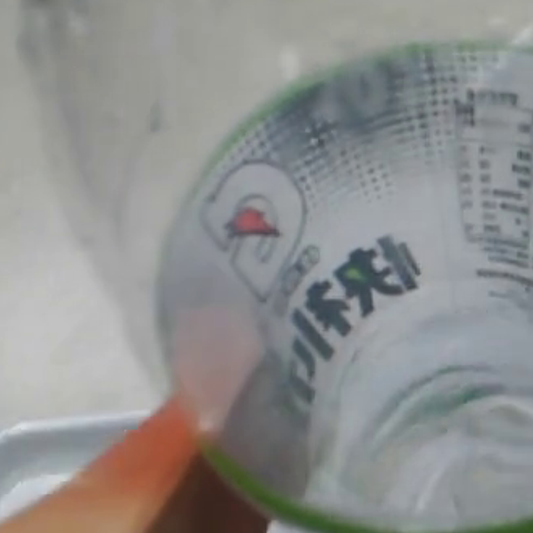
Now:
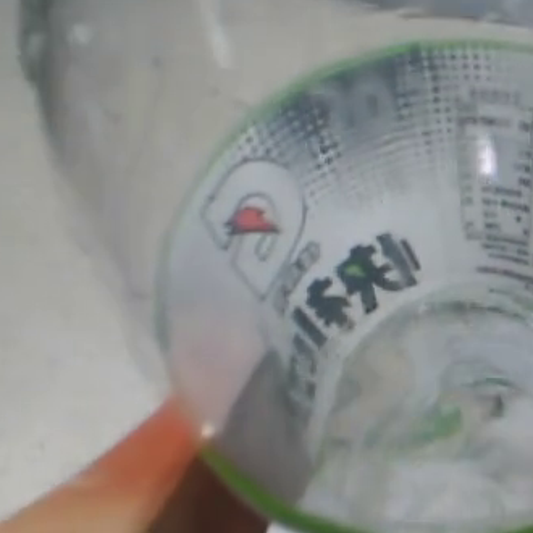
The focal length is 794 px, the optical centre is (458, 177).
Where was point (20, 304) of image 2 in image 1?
[64, 142]
